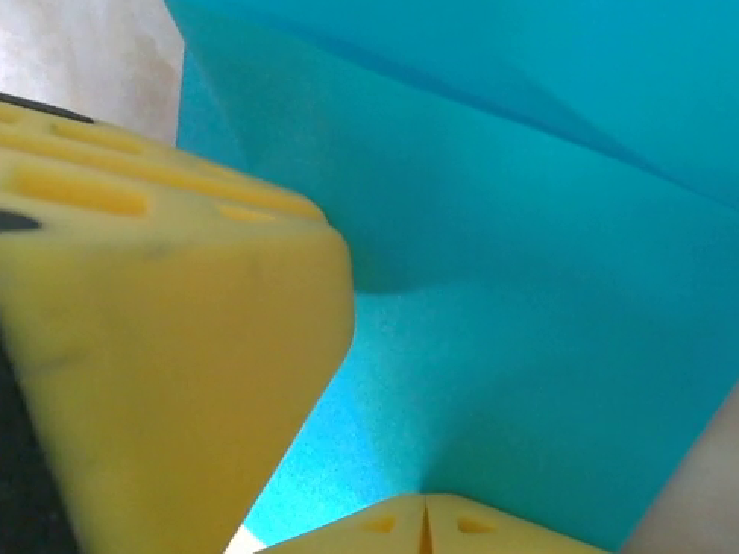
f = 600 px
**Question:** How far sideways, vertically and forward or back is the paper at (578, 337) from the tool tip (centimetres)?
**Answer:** Right 1.8 cm, then up 3.6 cm, then back 0.6 cm.

